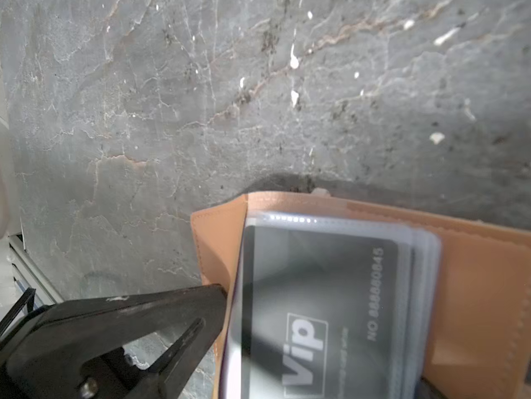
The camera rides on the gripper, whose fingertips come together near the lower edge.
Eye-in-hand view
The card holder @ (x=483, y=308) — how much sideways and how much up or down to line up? 5.6 centimetres to the right and 3.4 centimetres up
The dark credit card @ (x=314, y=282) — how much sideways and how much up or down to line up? 1.0 centimetres to the right and 3.0 centimetres up
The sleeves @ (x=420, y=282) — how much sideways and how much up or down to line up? 4.0 centimetres to the right and 3.8 centimetres up
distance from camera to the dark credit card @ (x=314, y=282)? 9.3 centimetres
